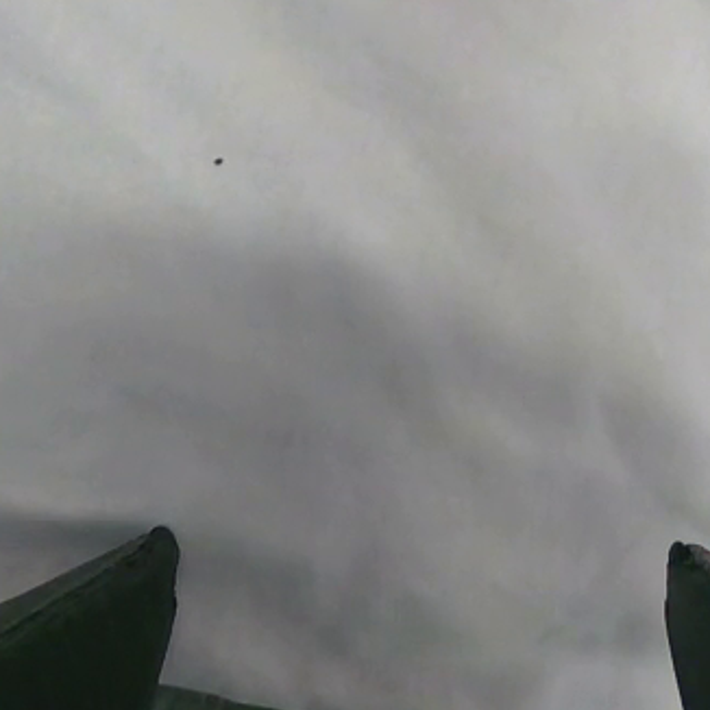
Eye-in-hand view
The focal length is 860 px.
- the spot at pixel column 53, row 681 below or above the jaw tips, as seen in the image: Below.
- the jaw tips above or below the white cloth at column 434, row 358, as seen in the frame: Below.
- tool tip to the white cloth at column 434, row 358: 3.8 cm.
